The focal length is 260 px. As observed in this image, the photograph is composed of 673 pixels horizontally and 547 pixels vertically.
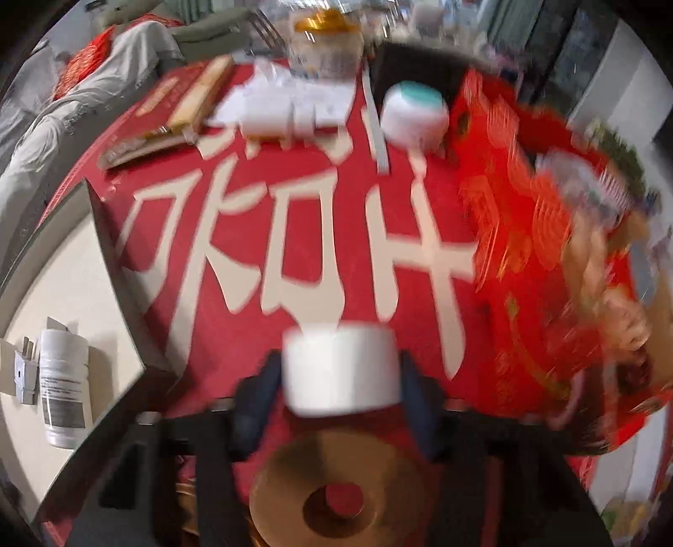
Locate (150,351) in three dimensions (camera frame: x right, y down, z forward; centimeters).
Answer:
(-9.6, 3.2, 10.3)

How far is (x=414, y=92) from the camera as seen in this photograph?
0.568 feet

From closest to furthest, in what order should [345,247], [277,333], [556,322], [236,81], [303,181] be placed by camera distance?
[556,322]
[277,333]
[345,247]
[303,181]
[236,81]

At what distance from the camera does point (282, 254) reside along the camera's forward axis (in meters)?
0.153

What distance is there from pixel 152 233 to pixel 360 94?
27.9cm

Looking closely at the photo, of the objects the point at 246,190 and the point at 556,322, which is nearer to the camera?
the point at 556,322

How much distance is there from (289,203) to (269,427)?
0.457ft

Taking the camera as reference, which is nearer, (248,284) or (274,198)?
(248,284)

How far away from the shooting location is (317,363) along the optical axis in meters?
0.084

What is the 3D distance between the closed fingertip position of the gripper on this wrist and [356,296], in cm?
3.7

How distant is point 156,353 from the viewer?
0.110 meters

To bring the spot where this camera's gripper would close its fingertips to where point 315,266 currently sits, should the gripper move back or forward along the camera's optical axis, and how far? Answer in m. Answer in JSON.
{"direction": "forward", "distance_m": 0.023}

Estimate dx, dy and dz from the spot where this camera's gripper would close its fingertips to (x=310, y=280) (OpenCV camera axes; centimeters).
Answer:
(-1.7, -4.1, 1.8)

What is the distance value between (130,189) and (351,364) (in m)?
0.243

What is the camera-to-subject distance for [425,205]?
0.181m

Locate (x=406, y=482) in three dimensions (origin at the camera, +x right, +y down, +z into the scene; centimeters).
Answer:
(3.1, 9.0, 9.2)

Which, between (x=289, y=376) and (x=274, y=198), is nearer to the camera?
(x=289, y=376)

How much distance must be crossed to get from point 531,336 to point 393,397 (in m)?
0.072

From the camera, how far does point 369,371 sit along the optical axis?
84 mm

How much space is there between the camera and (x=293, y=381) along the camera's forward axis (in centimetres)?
8.7

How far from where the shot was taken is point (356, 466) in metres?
0.095

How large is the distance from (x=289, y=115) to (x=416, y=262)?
0.502ft

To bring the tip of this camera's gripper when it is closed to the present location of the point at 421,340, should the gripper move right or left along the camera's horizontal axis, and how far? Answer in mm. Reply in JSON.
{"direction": "right", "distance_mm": 45}

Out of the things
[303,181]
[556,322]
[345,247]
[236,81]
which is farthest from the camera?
[236,81]

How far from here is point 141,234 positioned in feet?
0.492

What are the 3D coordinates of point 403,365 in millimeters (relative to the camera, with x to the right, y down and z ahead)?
(26, 32, 101)

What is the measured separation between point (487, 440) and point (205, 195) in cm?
21.6
